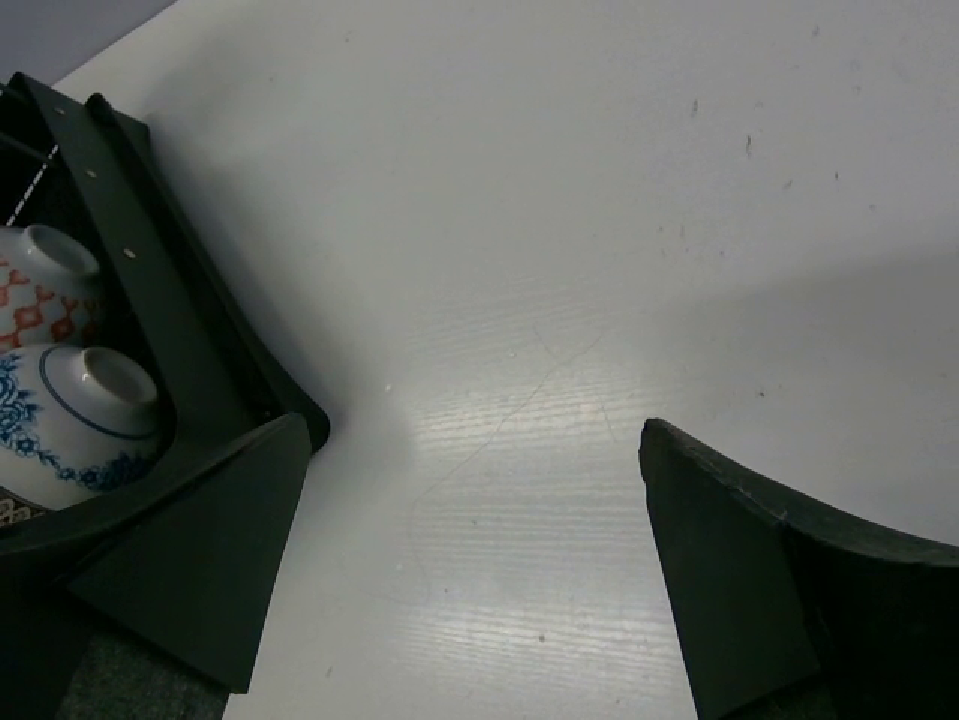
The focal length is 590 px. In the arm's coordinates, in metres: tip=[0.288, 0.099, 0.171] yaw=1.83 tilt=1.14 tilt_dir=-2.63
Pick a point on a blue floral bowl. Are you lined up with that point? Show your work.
Blue floral bowl: at (78, 408)
Going straight down, the gripper lands at: (648, 452)
Gap right in the image: about -0.275 m
Gap up in the image: about 0.024 m
Image right, in the arm's axes = (cos(yaw), sin(yaw)) = (cos(1.83), sin(1.83)) = (-0.256, 0.967)
Image up, in the arm's axes = (-sin(yaw), cos(yaw)) = (-0.967, -0.256)
Move = gap right * image right + gap up * image up = -0.275 * (-0.256, 0.967) + 0.024 * (-0.967, -0.256) = (0.047, -0.272) m
Goal = tip + move = (0.288, 0.099) + (0.047, -0.272) = (0.335, -0.173) m
Distance to move = sqrt(0.047^2 + (-0.272)^2) = 0.276 m
Lined up (within 0.02 m)? 0.276 >= 0.02, so no
